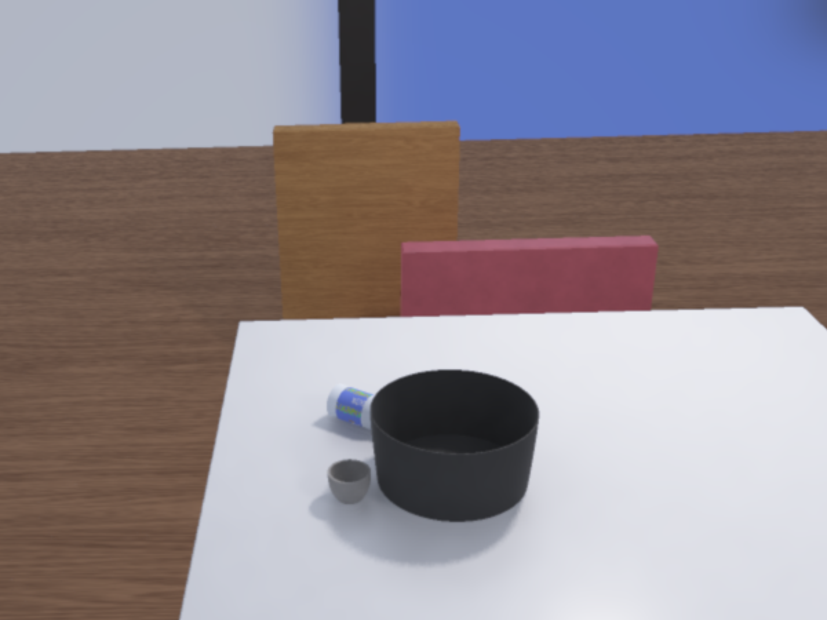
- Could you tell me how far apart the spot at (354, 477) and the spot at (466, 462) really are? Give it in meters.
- 0.160 metres
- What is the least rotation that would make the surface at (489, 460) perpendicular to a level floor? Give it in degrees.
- 3°
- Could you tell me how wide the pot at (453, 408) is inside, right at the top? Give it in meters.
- 0.193 metres
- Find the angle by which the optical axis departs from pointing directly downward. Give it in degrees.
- 65°
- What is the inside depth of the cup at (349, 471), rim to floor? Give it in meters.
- 0.031 metres
